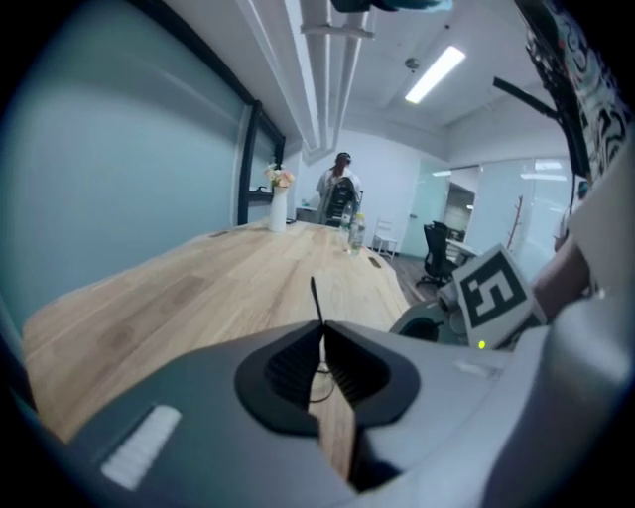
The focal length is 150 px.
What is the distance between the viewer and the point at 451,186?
2898 millimetres

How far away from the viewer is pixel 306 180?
3.028 m

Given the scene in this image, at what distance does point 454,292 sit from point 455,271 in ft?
0.078

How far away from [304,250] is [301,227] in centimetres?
46.6

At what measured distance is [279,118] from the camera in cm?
131.7

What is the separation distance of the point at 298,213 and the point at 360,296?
2.582 m

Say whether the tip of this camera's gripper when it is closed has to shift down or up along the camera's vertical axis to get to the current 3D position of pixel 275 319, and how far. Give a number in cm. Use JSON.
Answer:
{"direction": "down", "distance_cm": 6.6}

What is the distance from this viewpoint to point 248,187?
1.254 metres

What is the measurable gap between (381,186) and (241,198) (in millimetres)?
2862

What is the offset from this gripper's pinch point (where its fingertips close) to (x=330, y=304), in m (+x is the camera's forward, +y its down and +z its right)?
(0.189, 0.062, 0.015)

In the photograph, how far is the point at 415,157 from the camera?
2804 mm

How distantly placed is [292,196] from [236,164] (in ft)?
3.663

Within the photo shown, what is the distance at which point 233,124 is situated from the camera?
91.0 centimetres

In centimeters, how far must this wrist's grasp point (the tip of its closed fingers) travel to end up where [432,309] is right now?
14.4

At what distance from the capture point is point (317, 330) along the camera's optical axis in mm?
103

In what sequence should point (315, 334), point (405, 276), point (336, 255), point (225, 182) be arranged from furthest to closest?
point (405, 276) → point (225, 182) → point (336, 255) → point (315, 334)

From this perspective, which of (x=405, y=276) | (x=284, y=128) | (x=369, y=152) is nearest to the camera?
(x=284, y=128)

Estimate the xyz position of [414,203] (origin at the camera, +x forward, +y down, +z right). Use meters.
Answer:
(3.068, -1.035, 2.187)

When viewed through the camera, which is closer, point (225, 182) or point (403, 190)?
point (225, 182)

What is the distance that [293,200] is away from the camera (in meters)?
2.208

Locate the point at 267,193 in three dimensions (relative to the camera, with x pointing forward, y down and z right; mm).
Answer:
(1890, -735, -704)

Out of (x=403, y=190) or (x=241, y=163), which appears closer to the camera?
(x=241, y=163)

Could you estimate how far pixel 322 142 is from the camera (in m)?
2.492

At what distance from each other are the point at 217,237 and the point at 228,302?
17.10 inches

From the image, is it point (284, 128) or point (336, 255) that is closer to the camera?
point (336, 255)

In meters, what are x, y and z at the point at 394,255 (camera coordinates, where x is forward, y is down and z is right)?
(3.419, 0.171, 1.811)

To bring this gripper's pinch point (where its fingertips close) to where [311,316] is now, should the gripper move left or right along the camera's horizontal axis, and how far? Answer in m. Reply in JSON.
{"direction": "left", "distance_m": 0.024}
